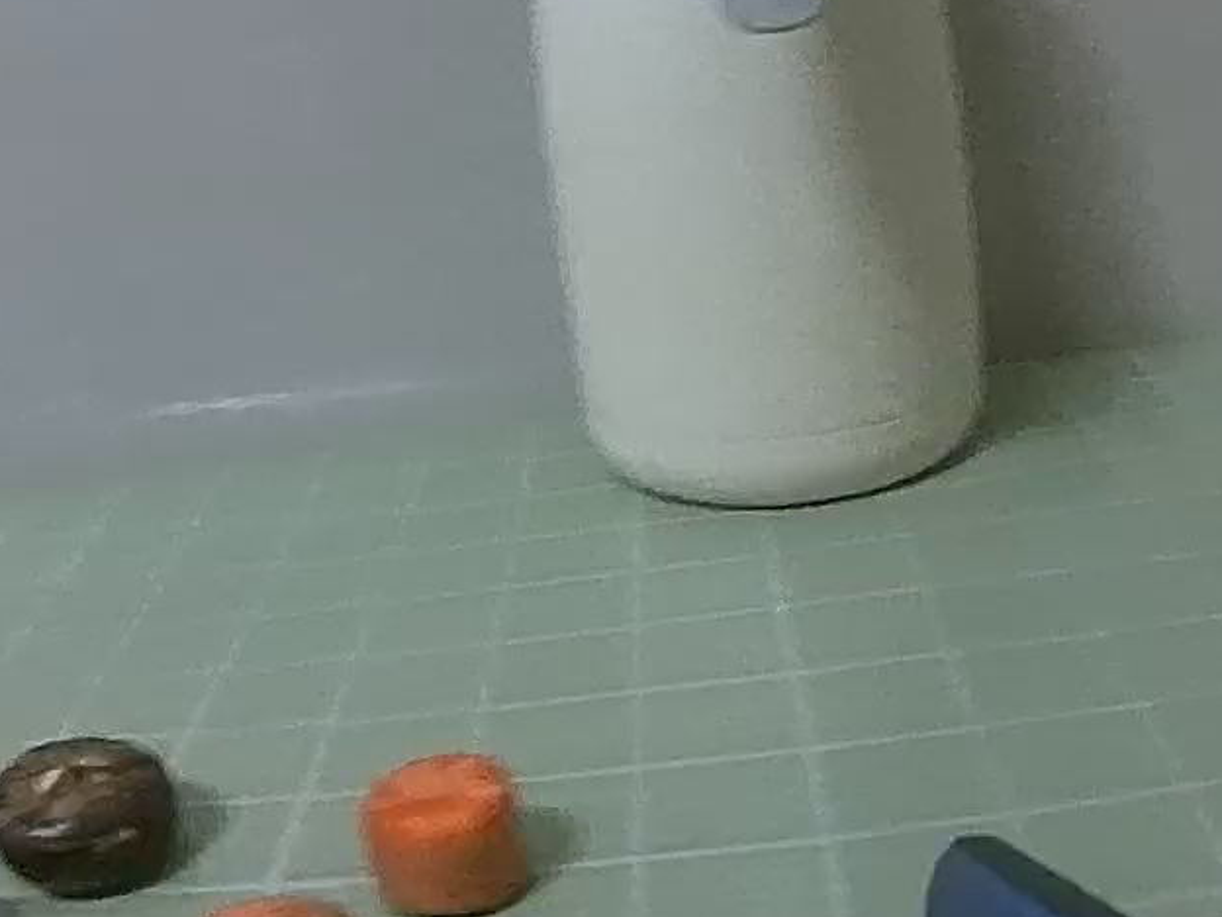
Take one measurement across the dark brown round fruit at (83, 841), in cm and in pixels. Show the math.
Physical size ≈ 3.4 cm
Endpoints: (83, 737), (83, 898)
Apparent size = 898 - 737 = 161 px
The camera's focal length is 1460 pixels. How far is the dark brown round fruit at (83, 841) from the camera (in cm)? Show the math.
Depth = focal length * physical size / apparent size = 1460 * 3.4 / 161 = 30.8 cm
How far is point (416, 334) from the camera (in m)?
0.560
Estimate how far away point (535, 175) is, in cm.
53.2
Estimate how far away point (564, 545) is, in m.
0.432
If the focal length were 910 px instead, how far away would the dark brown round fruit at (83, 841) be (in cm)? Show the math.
Depth = focal length * physical size / apparent size = 910 * 3.4 / 161 = 19.2 cm
